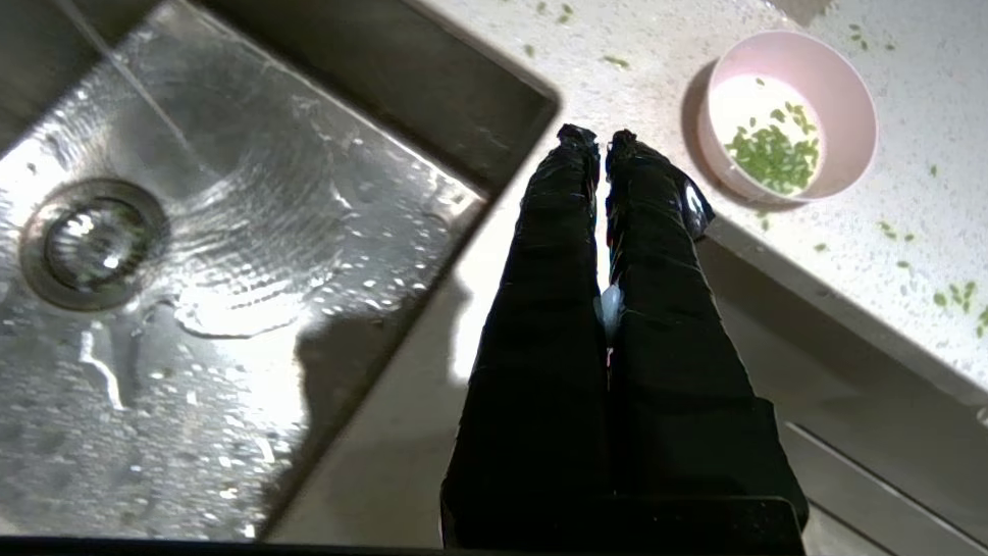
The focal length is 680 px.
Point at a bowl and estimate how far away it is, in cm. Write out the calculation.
Pixel: (785, 85)
Edge pixels: (787, 31), (787, 203)
Size in pixels = 203 - 31 = 172 px
Real size ≈ 12.4 cm
Depth = focal length × real size / size in pixels = 680 × 12.4 / 172 = 49.0 cm
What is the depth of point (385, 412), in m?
0.380
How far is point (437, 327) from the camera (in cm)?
40.0
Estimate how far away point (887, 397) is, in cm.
52.8
